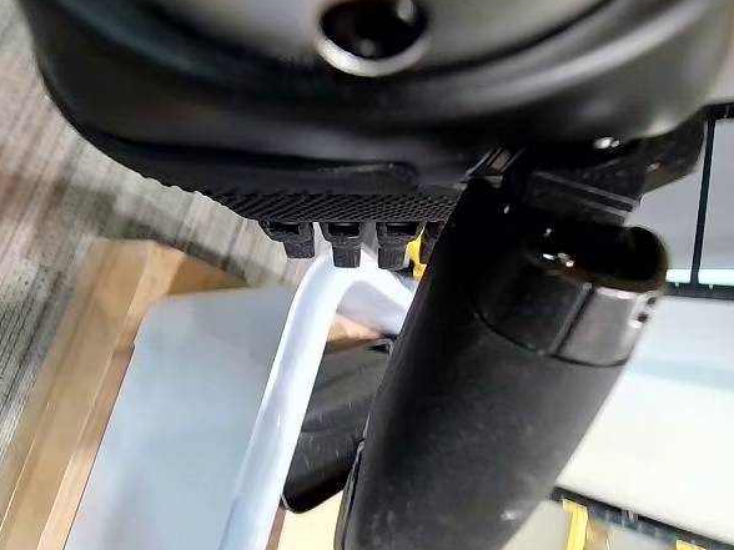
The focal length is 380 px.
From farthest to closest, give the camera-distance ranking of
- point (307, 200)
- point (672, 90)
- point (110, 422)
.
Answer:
point (110, 422), point (307, 200), point (672, 90)

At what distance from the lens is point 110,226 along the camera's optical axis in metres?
0.609

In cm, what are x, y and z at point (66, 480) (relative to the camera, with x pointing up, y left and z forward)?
(-23.9, 34.9, 43.1)

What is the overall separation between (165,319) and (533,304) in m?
0.468

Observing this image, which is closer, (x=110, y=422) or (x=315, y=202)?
(x=315, y=202)

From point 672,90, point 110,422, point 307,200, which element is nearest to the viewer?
point 672,90

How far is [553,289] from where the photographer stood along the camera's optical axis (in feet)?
0.191

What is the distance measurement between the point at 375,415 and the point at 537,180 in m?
0.058

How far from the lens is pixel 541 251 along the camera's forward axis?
60 millimetres

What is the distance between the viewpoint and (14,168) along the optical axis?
51.4 cm

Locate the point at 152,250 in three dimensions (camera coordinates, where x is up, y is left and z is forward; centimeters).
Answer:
(3.1, 27.7, 49.4)

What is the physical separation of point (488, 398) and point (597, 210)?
37 millimetres

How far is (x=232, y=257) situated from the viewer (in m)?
0.787

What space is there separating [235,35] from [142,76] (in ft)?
0.046

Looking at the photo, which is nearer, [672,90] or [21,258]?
[672,90]

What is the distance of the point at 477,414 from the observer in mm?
68

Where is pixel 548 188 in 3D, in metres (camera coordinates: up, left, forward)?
(0.014, -0.030, 0.062)

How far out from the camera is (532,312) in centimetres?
6.0

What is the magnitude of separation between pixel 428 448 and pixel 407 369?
1.6 centimetres

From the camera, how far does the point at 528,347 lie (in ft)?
0.204

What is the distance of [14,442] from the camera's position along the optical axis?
1.659ft

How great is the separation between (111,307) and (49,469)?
20.4 centimetres
